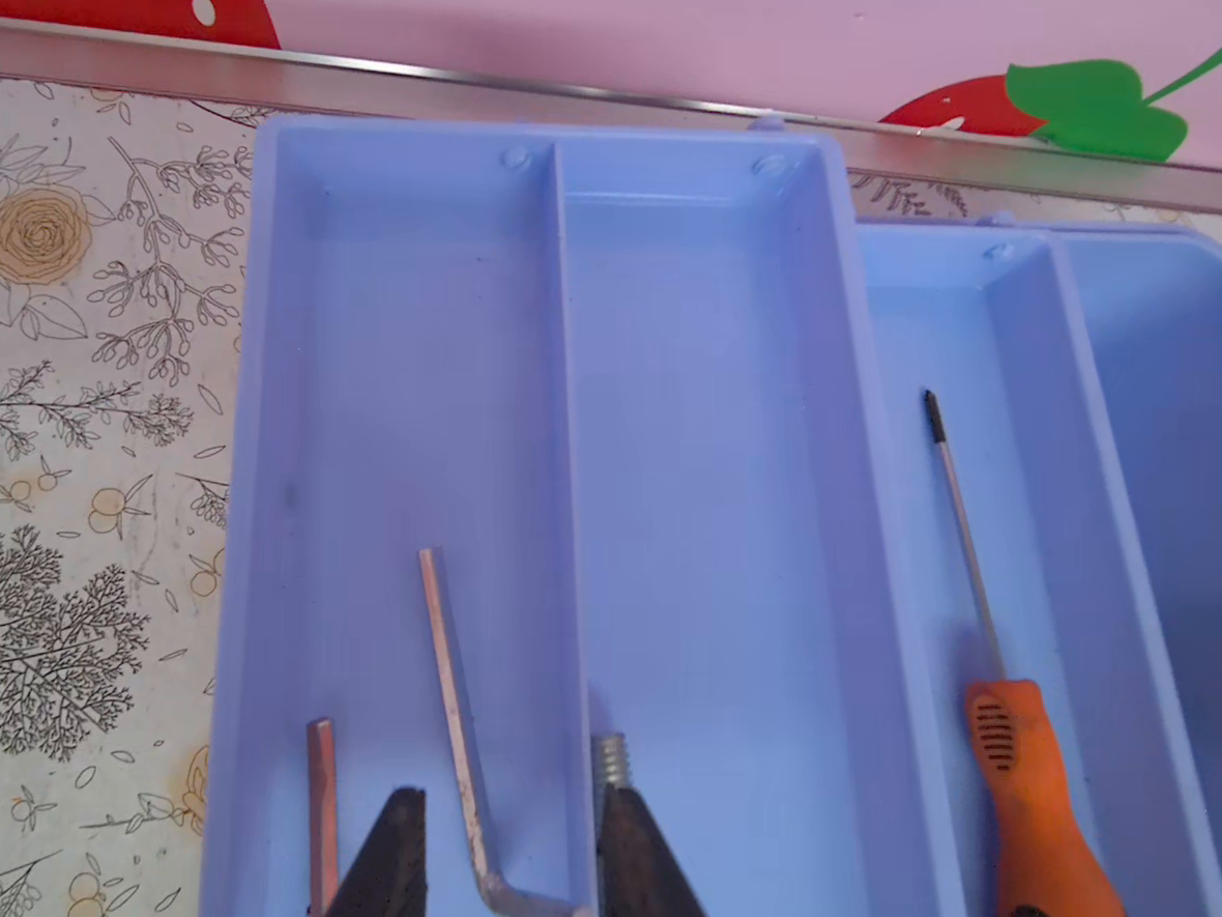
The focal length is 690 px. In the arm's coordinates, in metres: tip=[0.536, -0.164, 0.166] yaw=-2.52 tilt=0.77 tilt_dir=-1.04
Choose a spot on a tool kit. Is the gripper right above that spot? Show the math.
Tool kit: at (620, 498)
Going straight down, the gripper lands at: (494, 781)
Gap right in the picture ≈ 0.027 m
Gap up in the picture ≈ 0.051 m
Picture right, in the arm's axes = (cos(yaw), sin(yaw)) = (cos(-2.52), sin(-2.52)) = (-0.813, -0.582)
Picture up, in the arm's axes = (-sin(yaw), cos(yaw)) = (0.582, -0.813)
Move = gap right × picture right + gap up × picture up = 0.027 × (-0.813, -0.582) + 0.051 × (0.582, -0.813) = (0.008, -0.057) m
Target = tip + move = (0.536, -0.164) + (0.008, -0.057) = (0.544, -0.221) m
Length of the move = √(0.008² + (-0.057)²) = 0.058 m
Lined up (within 0.02 m)? 0.058 ≥ 0.02, so no
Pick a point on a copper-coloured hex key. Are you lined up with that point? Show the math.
Copper-coloured hex key: at (523, 909)
Going straight down, the gripper lands at: (494, 781)
Gap right in the picture ≈ 0.005 m
Gap up in the picture ≈ -0.020 m
Picture right, in the arm's axes = (cos(yaw), sin(yaw)) = (cos(-2.52), sin(-2.52)) = (-0.813, -0.582)
Picture up, in the arm's axes = (-sin(yaw), cos(yaw)) = (0.582, -0.813)
Move = gap right × picture right + gap up × picture up = 0.005 × (-0.813, -0.582) + (-0.020) × (0.582, -0.813) = (-0.016, 0.013) m
Target = tip + move = (0.536, -0.164) + (-0.016, 0.013) = (0.520, -0.151) m
Length of the move = √((-0.016)² + 0.013²) = 0.021 m
Lined up (within 0.02 m)? 0.021 ≥ 0.02, so no
